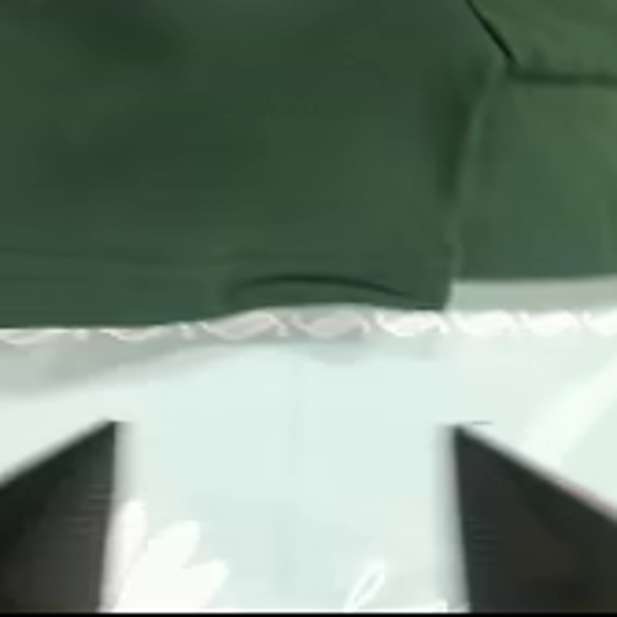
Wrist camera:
Input: Which of the two, the point at (600,168) or the point at (57,389), is further from the camera? Format: JSON
Output: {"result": "point at (600,168)"}
Input: For this image, determine the depth of the point at (552,212). [millimetres] Format: JSON
Output: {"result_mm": 364}
Input: Find the distance between the point at (485,430) and the point at (46,419). [millimetres] Format: JSON
Output: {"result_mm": 176}
